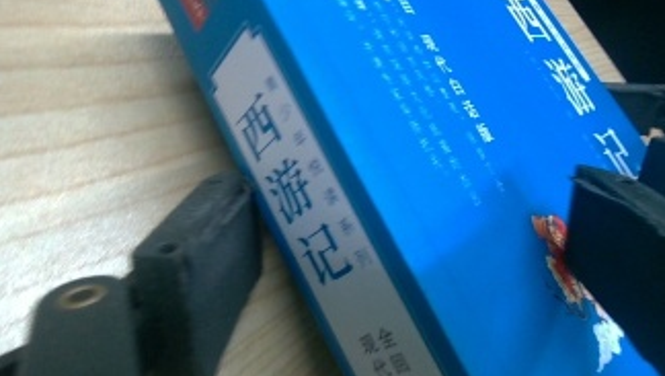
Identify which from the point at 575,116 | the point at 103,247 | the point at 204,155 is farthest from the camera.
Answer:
the point at 575,116

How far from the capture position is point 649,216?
6.7cm

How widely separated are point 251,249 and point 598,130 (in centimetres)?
13.5

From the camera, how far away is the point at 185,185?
10.7cm

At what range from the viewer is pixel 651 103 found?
19.2 centimetres

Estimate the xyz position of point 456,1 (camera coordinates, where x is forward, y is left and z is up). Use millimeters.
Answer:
(125, -36, 55)

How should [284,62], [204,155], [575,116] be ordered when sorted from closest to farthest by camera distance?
[284,62] < [204,155] < [575,116]

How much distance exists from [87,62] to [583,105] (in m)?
0.158

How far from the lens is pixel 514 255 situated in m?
0.088

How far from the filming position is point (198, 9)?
8.1cm

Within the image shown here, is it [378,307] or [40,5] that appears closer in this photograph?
[378,307]

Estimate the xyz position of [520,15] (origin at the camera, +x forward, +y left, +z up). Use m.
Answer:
(0.160, -0.071, 0.065)

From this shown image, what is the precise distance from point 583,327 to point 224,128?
7.7cm

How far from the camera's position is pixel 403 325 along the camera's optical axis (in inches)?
2.87

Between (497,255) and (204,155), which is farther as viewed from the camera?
(204,155)

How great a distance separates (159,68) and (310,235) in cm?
6.6

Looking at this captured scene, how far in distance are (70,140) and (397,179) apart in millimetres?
70

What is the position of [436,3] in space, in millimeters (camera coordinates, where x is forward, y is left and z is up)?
(116, -28, 50)

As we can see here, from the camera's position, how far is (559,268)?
3.41 inches

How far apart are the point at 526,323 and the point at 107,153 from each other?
0.091 m

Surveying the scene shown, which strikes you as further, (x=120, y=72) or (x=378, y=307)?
(x=120, y=72)

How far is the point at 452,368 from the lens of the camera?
6.8 cm

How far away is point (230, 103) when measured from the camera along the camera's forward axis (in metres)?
0.081
